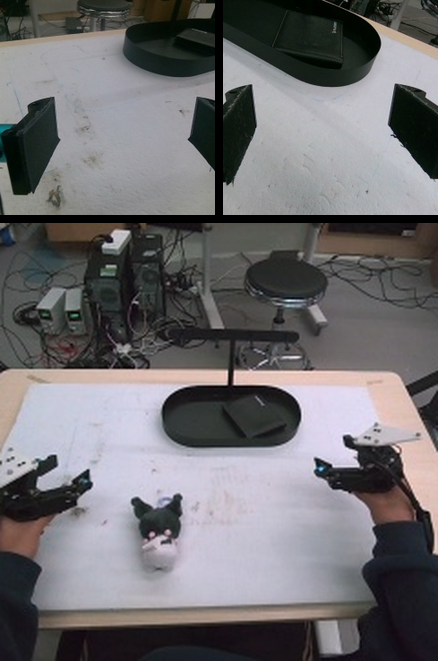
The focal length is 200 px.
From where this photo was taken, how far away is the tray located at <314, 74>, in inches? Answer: Its depth is about 9.2 inches.
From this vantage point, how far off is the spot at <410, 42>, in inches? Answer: Looks like 15.1 inches.
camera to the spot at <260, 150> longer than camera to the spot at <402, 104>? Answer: yes
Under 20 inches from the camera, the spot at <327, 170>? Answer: yes
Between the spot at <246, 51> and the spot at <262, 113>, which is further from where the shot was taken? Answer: The spot at <246, 51> is further.
